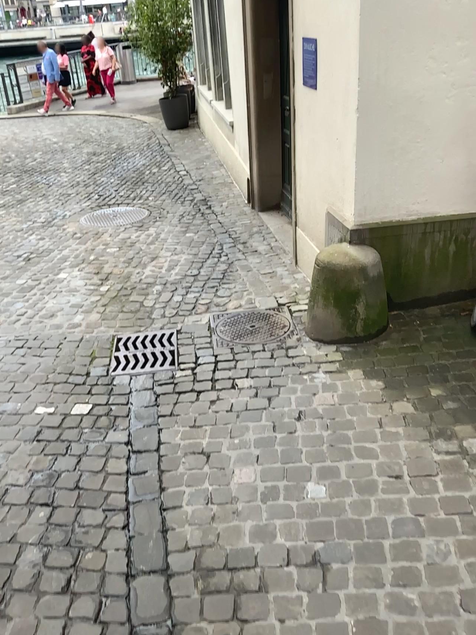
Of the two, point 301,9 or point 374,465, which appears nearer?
point 374,465

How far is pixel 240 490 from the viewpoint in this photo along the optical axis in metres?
2.26

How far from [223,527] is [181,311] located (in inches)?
79.7

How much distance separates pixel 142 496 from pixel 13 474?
1.91ft

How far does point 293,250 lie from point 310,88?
151 centimetres

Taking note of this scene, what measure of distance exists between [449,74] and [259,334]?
5.60ft

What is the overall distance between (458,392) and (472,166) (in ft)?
4.26

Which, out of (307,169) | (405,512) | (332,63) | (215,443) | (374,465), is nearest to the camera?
(405,512)

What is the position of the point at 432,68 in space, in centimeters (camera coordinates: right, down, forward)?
(97, -124, 298)

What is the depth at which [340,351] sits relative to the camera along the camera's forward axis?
3.23 m

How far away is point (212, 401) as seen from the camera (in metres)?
2.89

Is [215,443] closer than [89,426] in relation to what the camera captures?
Yes

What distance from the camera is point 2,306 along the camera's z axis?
4.08 metres

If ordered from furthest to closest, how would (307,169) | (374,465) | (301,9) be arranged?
(307,169), (301,9), (374,465)

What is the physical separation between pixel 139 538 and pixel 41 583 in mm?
346

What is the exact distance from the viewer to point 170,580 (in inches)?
75.1

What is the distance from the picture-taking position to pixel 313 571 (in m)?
1.87

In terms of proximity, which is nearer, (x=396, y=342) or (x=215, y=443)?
(x=215, y=443)

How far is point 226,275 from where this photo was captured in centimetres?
445

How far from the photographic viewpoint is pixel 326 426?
2599mm

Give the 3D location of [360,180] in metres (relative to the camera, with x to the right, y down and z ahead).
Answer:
(0.65, -0.73, 3.20)

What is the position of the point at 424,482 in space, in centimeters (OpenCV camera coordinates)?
(68, 60, 219)

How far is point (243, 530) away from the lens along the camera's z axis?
2061 mm
